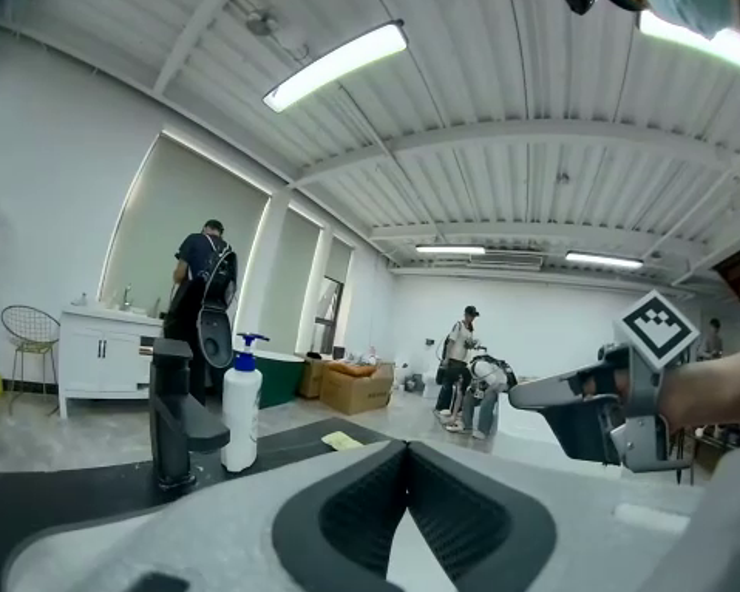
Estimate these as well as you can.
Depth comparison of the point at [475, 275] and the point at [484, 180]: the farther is the point at [475, 275].
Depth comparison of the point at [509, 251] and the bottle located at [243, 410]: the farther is the point at [509, 251].
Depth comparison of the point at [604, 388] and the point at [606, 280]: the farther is the point at [606, 280].
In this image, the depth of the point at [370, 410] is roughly 2.83 metres.
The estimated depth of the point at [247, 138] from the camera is 2.41 metres.
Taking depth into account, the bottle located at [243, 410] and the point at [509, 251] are 4.29 metres apart.
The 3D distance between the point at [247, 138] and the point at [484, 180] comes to 2.79 metres.
